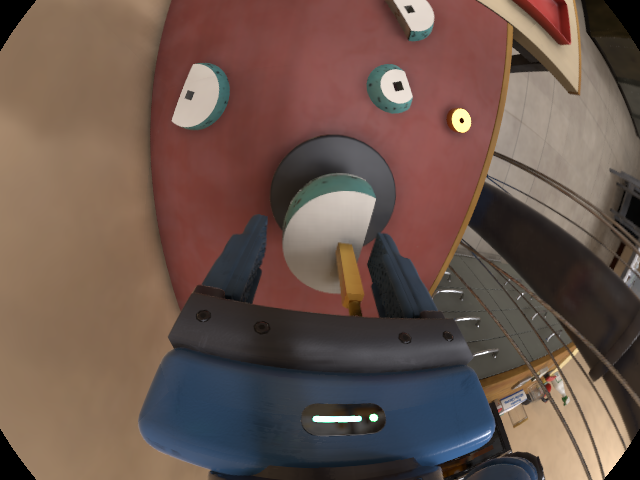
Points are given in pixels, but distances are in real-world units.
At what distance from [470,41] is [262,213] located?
1.118 feet

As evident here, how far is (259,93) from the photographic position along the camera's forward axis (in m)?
0.19

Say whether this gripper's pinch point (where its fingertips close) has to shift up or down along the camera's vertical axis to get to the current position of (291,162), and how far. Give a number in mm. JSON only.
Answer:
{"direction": "up", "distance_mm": 77}

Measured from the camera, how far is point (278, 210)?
235 millimetres

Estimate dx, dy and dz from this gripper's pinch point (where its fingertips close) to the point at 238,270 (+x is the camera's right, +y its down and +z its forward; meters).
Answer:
(-0.036, 0.012, -0.062)

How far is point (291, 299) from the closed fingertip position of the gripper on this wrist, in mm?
203

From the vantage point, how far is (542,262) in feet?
1.04

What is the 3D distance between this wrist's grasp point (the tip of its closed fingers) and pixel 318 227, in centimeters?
1.6

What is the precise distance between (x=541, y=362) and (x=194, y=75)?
1.18 meters

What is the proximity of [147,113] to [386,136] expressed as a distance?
28.7 cm

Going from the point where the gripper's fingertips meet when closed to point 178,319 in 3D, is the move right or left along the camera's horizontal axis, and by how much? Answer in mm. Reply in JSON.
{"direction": "left", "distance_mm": 41}

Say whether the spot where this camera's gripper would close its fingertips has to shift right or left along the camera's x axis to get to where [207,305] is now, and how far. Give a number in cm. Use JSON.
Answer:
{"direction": "left", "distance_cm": 3.4}

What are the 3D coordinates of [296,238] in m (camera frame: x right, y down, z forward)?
(-0.015, -0.001, 0.144)

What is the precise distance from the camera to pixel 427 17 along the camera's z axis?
12.9 cm

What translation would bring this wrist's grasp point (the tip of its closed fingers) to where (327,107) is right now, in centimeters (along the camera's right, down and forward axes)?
(0.7, -13.7, 4.8)

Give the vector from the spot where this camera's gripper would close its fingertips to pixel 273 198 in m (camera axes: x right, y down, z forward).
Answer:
(-0.049, -0.044, 0.074)

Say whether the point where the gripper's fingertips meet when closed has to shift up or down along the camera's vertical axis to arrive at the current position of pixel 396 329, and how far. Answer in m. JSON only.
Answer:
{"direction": "down", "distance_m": 0.027}

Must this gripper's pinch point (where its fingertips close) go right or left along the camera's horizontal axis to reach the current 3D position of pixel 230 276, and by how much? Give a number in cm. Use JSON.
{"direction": "left", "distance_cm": 3.7}

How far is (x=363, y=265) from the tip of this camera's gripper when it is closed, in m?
0.16

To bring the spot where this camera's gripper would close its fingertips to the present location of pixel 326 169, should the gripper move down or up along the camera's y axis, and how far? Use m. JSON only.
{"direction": "up", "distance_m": 0.070}
